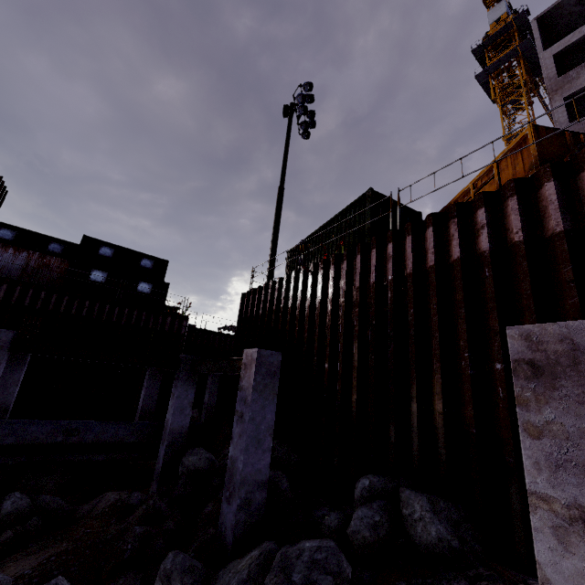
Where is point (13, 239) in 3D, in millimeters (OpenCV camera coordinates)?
(-19974, -3759, 20922)

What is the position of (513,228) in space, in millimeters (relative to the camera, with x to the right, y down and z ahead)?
(3762, -1098, 4984)

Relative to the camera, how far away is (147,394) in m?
13.4

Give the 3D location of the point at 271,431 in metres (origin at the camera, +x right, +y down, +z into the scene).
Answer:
(-0.43, 2.78, 5.84)

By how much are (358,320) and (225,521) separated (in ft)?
16.1

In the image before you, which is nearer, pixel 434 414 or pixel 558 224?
pixel 558 224

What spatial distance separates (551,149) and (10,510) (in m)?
15.2

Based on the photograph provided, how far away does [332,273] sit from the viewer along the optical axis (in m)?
8.55

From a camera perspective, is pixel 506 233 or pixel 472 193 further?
pixel 472 193

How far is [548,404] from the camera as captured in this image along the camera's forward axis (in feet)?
7.28

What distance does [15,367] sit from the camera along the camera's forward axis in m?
11.0

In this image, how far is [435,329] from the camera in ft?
18.4

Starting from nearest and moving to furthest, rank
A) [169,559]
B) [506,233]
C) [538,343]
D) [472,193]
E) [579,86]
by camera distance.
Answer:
[538,343]
[169,559]
[506,233]
[472,193]
[579,86]

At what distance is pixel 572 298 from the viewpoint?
4.12 meters

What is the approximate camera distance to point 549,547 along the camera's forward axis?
2.03m

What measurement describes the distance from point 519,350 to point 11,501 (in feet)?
39.1

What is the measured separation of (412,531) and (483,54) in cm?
5322

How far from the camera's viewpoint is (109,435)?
32.5ft

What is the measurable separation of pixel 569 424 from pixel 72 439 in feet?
39.9

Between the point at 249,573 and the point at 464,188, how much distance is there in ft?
30.5

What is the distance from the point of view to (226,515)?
17.6 feet

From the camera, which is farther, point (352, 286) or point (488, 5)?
point (488, 5)

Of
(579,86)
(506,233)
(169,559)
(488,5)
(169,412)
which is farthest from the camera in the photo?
(488,5)
